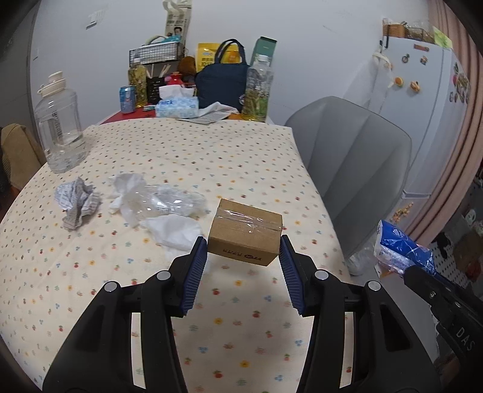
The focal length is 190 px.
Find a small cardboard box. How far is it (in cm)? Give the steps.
Location: (245, 234)
Opposite edges: (212, 224), (279, 242)
Size in the image = sqrt((279 - 212)^2 + (242 - 224)^2) = 69 px
Real size ≈ 4.4 cm
Distance = focal length * real size / size in the image = 190 * 4.4 / 69 = 12.1 cm
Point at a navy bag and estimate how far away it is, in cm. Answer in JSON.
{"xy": [222, 82], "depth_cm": 57.8}
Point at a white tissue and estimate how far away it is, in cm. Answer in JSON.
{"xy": [175, 231], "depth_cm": 18.0}
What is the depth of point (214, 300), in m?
0.162
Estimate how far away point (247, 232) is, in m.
0.115
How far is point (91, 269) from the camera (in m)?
0.154
